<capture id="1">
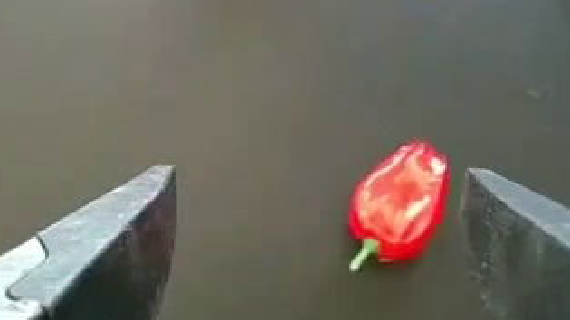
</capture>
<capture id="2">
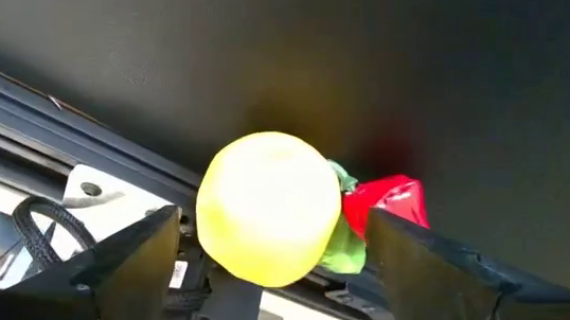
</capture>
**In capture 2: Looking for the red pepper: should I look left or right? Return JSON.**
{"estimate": "right"}

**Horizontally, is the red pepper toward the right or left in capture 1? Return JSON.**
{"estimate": "right"}

